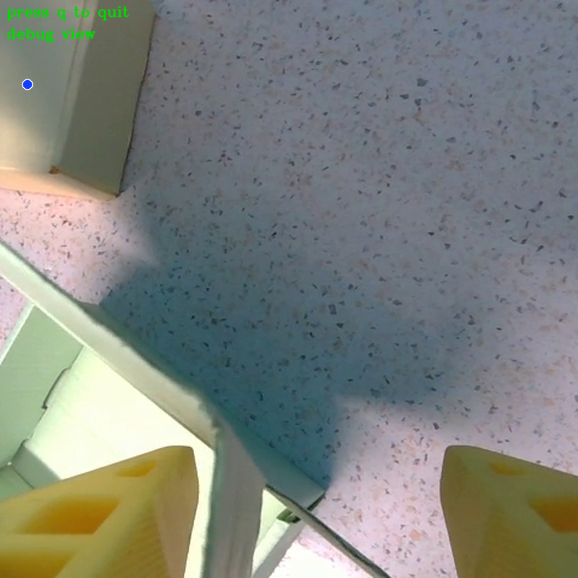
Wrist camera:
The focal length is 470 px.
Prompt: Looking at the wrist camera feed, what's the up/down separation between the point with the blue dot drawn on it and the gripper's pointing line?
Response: Up 6.3 centimeters

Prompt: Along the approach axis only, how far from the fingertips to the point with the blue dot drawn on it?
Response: 17.0 centimeters

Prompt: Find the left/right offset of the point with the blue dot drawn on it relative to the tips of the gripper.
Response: Left 13.5 centimeters

